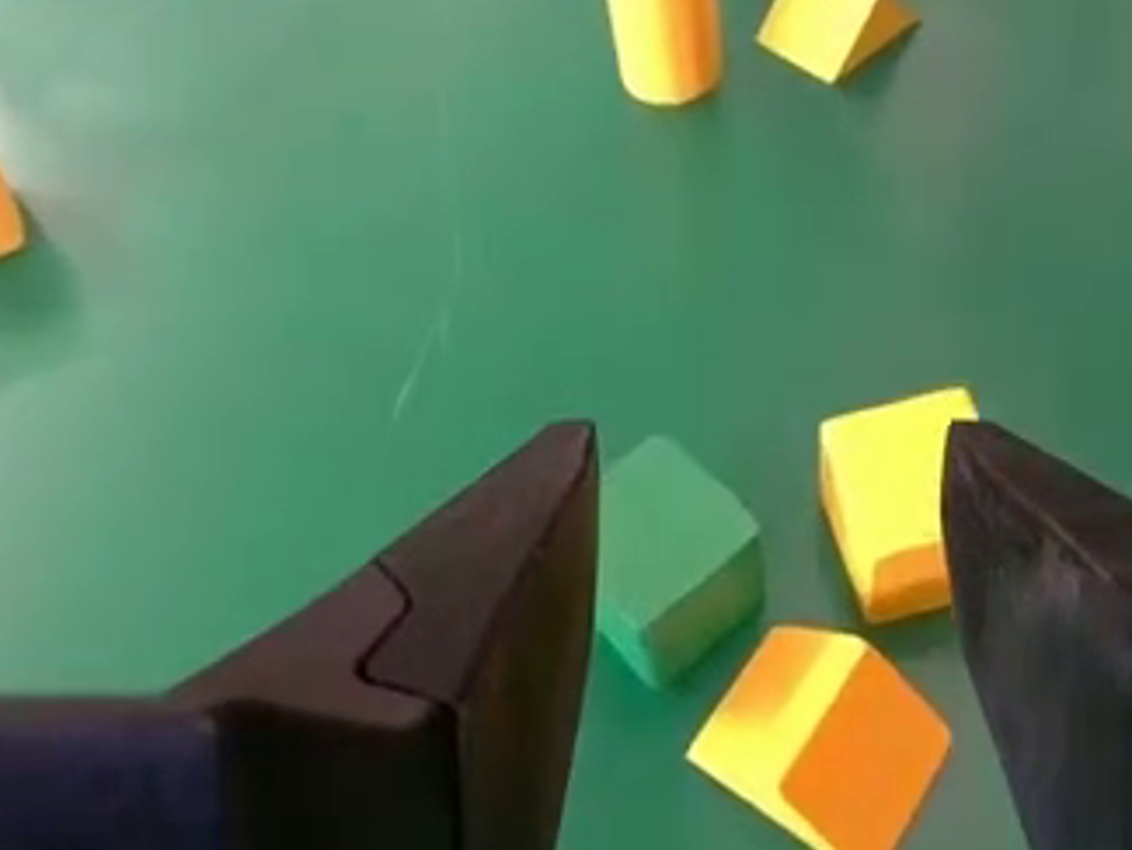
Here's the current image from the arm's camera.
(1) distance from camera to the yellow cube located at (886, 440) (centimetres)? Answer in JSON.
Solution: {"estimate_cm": 21.2}
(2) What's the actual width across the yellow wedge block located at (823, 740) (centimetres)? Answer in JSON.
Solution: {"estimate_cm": 3.8}
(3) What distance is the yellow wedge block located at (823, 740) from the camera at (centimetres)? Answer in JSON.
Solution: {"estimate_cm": 18.9}
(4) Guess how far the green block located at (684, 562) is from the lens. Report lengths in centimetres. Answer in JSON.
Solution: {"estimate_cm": 20.0}
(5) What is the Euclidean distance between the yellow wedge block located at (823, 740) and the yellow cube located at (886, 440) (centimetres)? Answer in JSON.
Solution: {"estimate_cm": 5.4}
